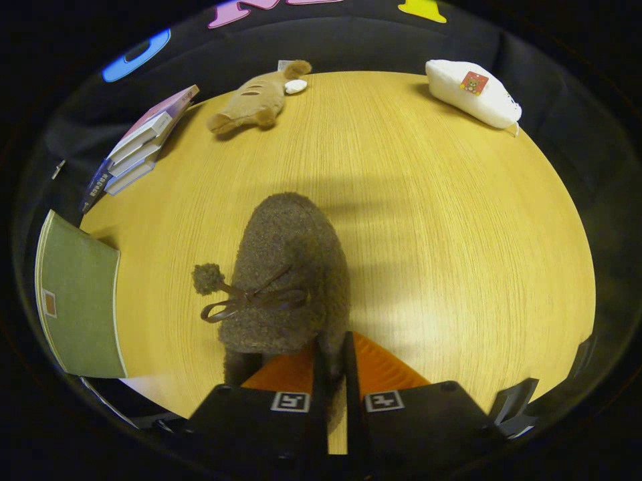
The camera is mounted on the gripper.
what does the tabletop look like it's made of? it looks like light wood with a visible grain.
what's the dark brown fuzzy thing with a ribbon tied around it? a plush toy
Determine the distance from the wooden table at (x=453, y=220) to the spot at pixel (x=295, y=401). 21.5 cm.
Quick one: depth of the wooden table at (x=453, y=220)? 19.1 cm.
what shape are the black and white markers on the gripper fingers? roughly square
